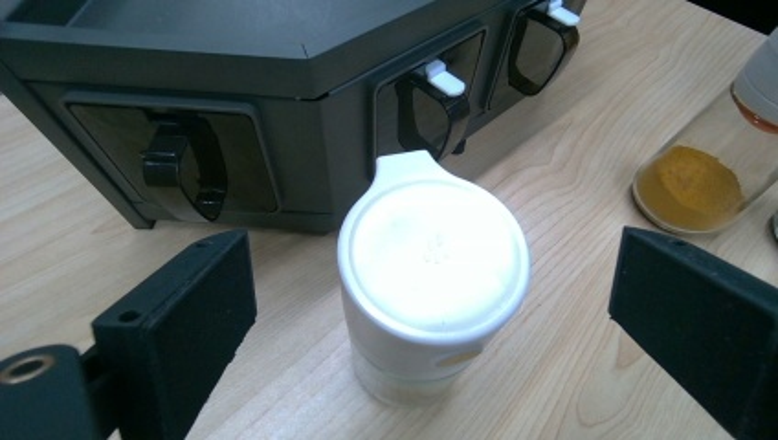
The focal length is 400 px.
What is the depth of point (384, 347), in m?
0.161
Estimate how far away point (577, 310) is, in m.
0.310
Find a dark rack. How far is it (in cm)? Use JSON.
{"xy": [276, 101], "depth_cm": 20.4}
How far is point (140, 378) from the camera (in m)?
0.061
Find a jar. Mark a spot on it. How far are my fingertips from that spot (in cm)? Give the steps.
Where the fingertips would meet: pixel (423, 247), depth ≈ 11.4 cm
Jar: pixel (430, 283), depth ≈ 15.8 cm
Forward = object depth - fingertip depth = 15.8 - 11.4 = 4.4 cm
Right of the fingertips ≈ 0.6 cm
Down from the fingertips ≈ 1.7 cm
Total distance = √(forward² + right² + down²) = √(4.4² + 0.6² + 1.7²) = 4.8 cm
